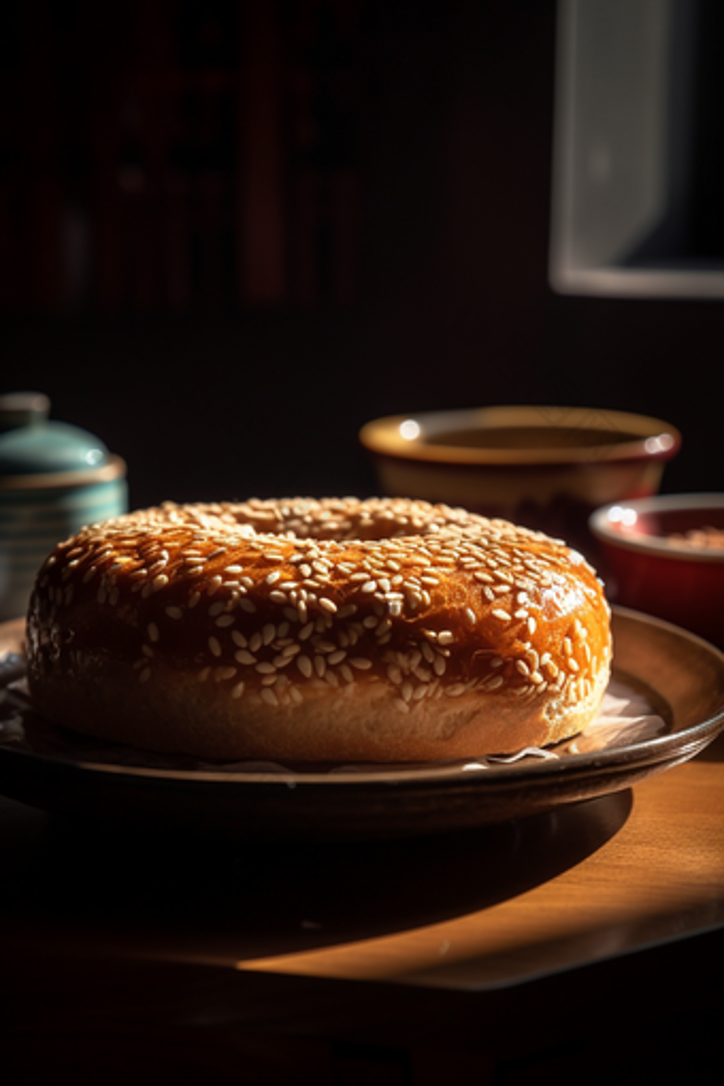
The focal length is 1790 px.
the ceramic bowl seen at column 522, row 463 maximum length: 3.9 in
range the bowl rim seen at column 520, row 414 to the ceramic bowl seen at column 522, row 463: 4.1 in
the bowl rim seen at column 520, row 414 real-world length: 4.5 in
viewer distance to the ceramic bowl seen at column 522, row 463: 22.9 in
